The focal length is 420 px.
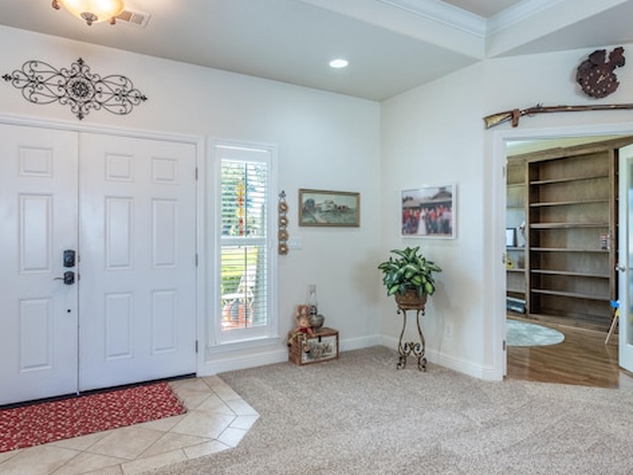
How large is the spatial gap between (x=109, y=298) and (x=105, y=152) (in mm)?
1173

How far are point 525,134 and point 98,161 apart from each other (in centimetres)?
353

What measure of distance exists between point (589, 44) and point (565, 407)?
2802mm

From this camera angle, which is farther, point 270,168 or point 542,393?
point 270,168

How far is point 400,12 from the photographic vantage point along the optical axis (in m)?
3.20

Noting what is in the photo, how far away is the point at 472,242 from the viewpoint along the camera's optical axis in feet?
12.6

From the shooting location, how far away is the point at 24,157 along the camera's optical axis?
2.93 metres

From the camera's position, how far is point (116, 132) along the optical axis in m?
3.27

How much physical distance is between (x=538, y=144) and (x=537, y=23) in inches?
145

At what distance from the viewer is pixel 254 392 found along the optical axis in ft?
10.8

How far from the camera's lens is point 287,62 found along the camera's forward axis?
3624 mm

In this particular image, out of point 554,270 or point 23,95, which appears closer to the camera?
point 23,95

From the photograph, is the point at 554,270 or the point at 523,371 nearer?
the point at 523,371

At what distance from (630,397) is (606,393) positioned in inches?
5.8

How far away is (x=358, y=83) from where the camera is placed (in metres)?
4.22

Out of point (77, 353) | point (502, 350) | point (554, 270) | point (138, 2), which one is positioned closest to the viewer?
point (138, 2)

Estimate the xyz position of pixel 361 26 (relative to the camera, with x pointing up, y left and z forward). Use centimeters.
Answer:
(152, -31, 307)

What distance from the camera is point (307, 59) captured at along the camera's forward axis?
3.59m

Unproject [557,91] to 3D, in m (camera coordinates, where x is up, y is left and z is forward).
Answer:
(1.20, -1.98, 3.65)

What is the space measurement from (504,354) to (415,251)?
118cm

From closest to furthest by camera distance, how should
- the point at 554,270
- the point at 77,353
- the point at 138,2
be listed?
the point at 138,2 < the point at 77,353 < the point at 554,270

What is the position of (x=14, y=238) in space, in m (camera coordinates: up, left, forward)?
(-0.01, 2.21, 2.89)

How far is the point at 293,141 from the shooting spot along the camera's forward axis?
418 cm
